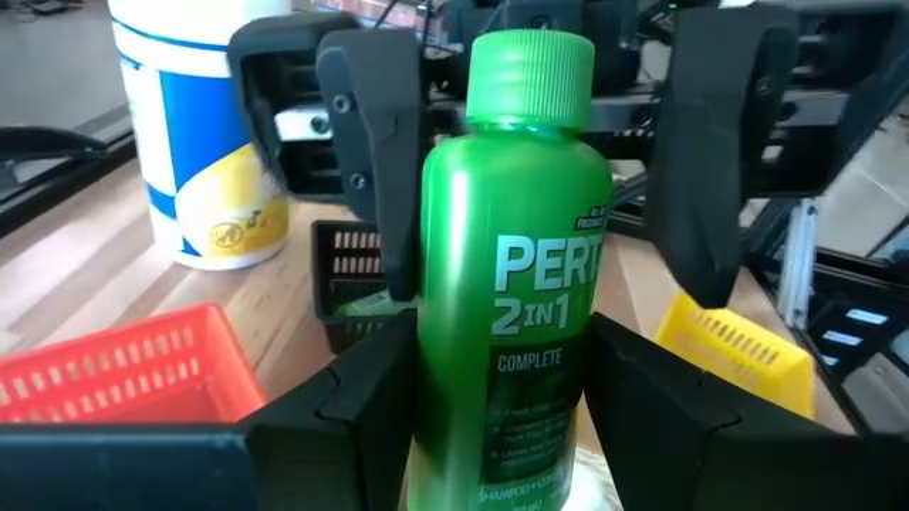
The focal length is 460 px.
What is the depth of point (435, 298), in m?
0.086
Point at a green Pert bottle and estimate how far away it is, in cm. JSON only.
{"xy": [516, 179], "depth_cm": 7.7}
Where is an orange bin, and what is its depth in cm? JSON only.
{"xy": [159, 369], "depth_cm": 28.1}
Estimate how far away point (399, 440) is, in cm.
8.6
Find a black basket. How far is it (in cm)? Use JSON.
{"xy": [348, 277], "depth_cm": 39.9}
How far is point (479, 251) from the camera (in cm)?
8.0
